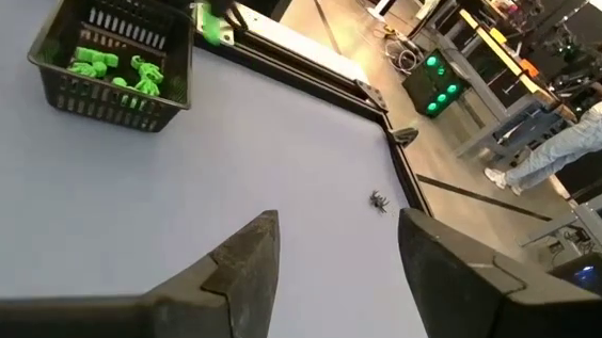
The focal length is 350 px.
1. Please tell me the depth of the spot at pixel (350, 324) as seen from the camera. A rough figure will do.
About 31 centimetres
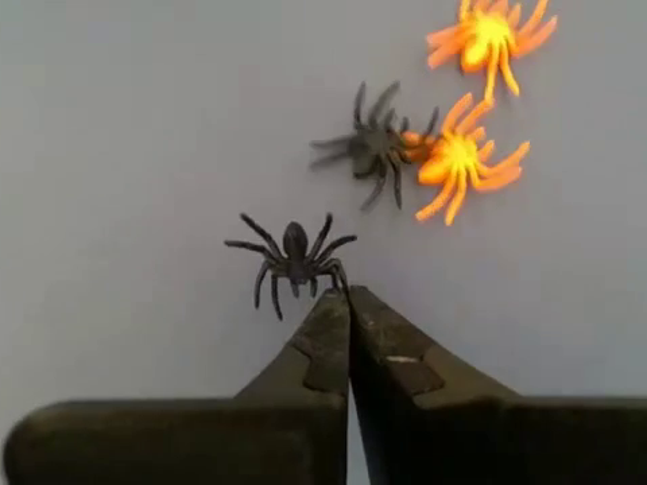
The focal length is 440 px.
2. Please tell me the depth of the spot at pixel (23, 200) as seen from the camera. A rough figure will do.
About 12 centimetres
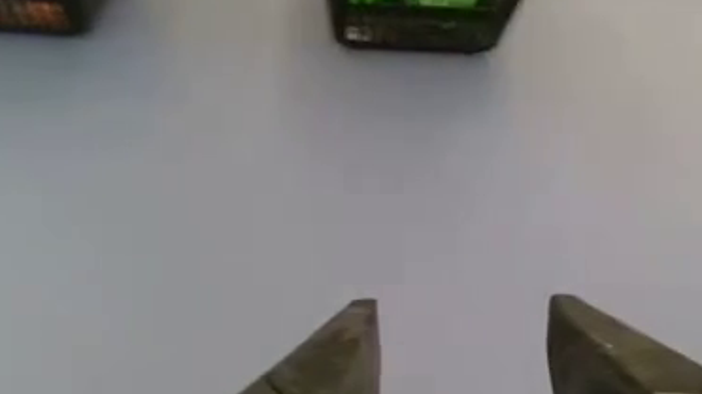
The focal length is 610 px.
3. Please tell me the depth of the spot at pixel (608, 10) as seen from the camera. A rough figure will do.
About 37 centimetres
